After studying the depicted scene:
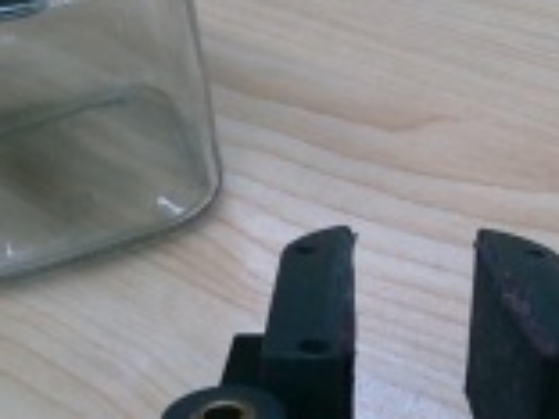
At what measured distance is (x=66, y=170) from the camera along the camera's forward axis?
169 mm

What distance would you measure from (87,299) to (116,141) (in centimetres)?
3.6

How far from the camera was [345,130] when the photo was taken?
0.214 m

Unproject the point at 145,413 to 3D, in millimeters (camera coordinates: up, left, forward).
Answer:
(-40, 26, 154)

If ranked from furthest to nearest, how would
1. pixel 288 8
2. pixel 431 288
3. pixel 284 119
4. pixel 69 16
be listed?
1. pixel 288 8
2. pixel 284 119
3. pixel 431 288
4. pixel 69 16

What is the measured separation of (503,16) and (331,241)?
17.5 centimetres

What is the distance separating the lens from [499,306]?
88mm

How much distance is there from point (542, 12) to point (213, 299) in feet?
0.498

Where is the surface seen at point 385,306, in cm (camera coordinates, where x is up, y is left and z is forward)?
(-2.1, -2.3, 16.8)

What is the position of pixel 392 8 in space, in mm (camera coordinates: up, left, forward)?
(66, -38, 259)

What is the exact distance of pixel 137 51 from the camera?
0.158m

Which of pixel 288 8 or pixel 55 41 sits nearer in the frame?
pixel 55 41

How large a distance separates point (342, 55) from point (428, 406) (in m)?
0.127

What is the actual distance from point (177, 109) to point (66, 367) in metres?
0.059

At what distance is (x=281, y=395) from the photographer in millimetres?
75

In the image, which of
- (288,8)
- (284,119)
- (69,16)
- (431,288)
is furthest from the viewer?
(288,8)

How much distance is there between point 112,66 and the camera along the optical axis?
0.157 meters

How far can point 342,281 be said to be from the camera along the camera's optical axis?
91 millimetres

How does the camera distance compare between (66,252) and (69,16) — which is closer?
(69,16)

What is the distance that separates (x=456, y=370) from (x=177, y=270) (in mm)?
68

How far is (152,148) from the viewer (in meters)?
0.174

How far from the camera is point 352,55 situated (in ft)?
0.791
